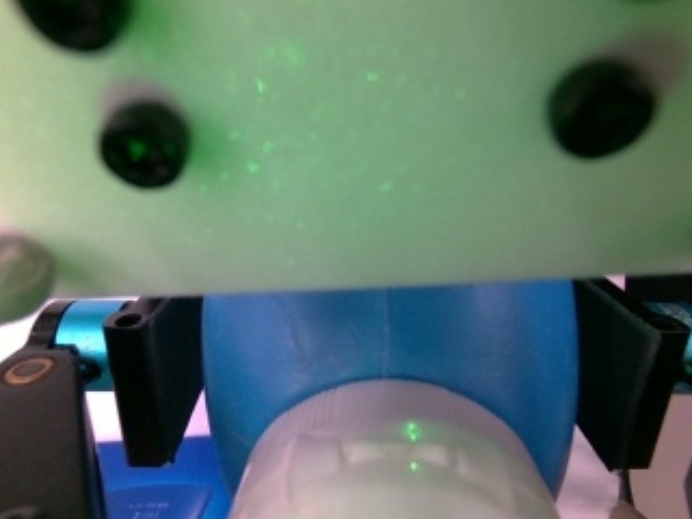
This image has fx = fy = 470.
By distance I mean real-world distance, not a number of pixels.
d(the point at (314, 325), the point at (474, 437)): 0.027 metres
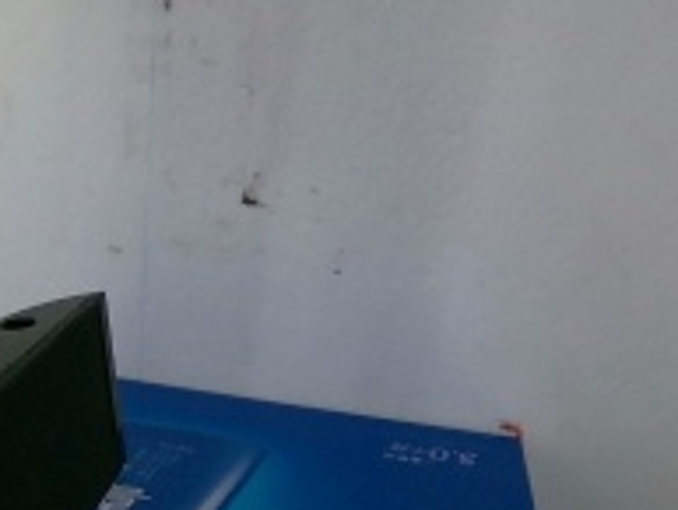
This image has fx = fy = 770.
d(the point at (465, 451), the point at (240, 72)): 0.160 metres
